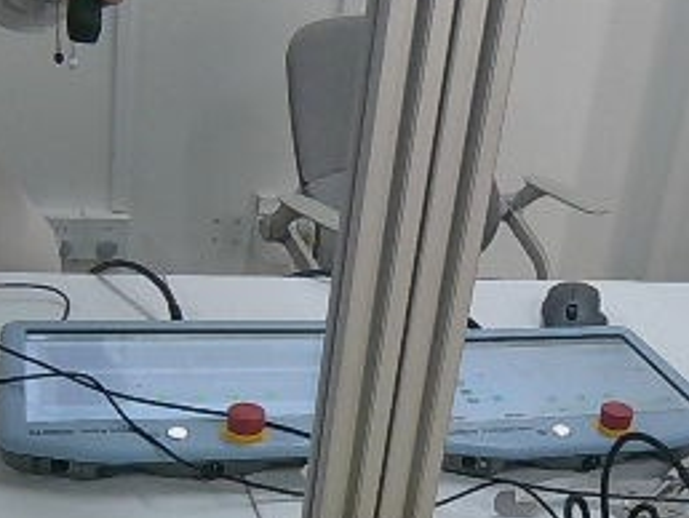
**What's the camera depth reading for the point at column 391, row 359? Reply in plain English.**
Approximately 23.0 inches.

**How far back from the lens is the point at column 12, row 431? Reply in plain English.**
About 36.4 inches from the camera.

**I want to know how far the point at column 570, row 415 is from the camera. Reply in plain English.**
It's about 41.5 inches away.

